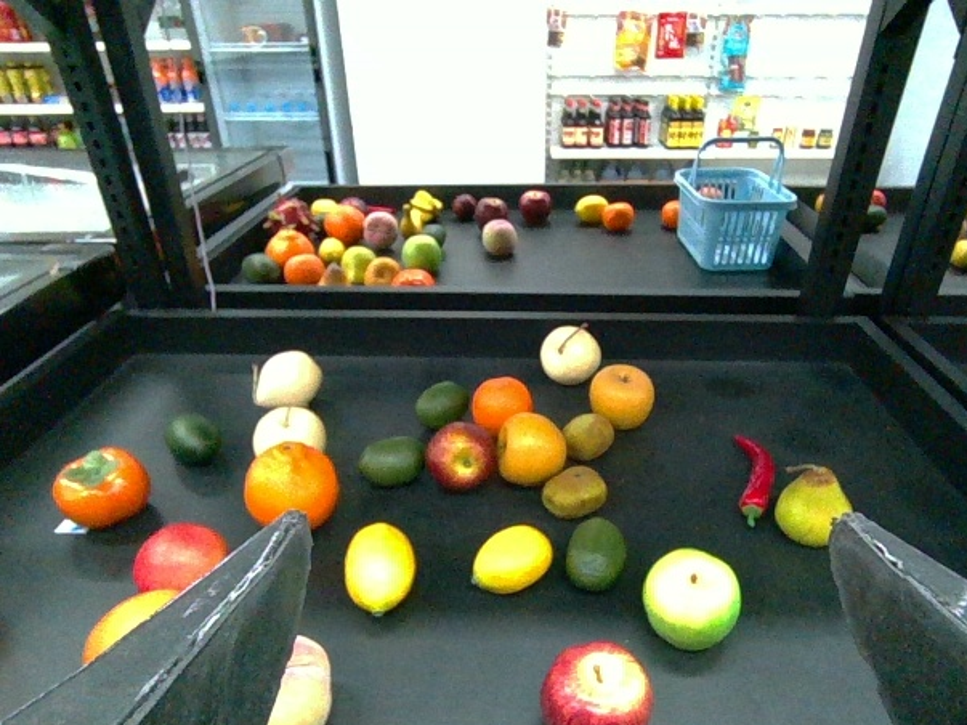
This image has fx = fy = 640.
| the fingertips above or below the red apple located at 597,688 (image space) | Above. |
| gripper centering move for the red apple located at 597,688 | Right 2in; down 13in. |
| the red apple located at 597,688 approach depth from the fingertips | 8in. |
